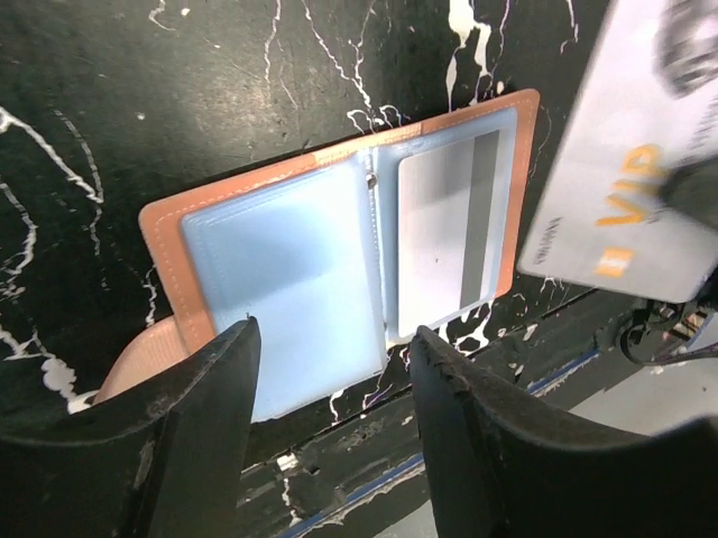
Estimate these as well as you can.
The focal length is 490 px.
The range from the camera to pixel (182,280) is 15.3 cm.
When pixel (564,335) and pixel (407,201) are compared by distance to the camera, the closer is pixel (407,201).
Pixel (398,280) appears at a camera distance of 20.3 cm.
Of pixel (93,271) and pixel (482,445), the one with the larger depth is pixel (93,271).
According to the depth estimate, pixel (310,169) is 16.2 cm from the camera.
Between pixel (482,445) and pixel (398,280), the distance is 12.8 cm.
